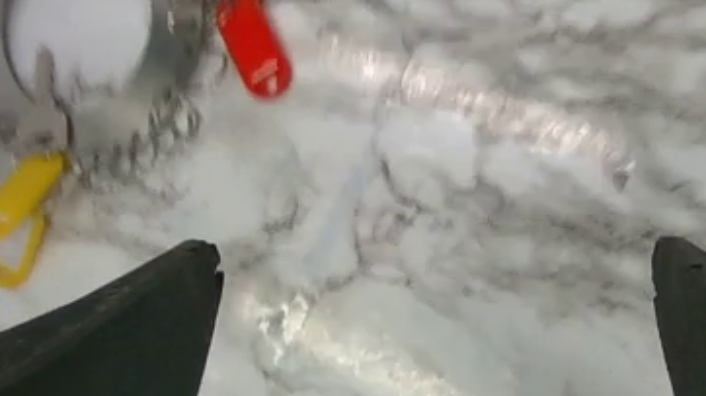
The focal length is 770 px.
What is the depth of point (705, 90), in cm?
27.2
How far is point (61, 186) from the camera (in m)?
0.34
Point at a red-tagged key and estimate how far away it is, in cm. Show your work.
Location: (250, 39)
Opposite edges: (229, 54), (275, 33)
Size in pixels = √((275 - 229)² + (54 - 33)²) = 51 px
Actual size ≈ 2.2 cm
Depth = focal length · actual size / size in pixels = 770 · 2.2 / 51 = 33.2 cm
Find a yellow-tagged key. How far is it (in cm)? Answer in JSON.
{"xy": [12, 225], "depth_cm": 32.4}
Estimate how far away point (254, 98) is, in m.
0.32
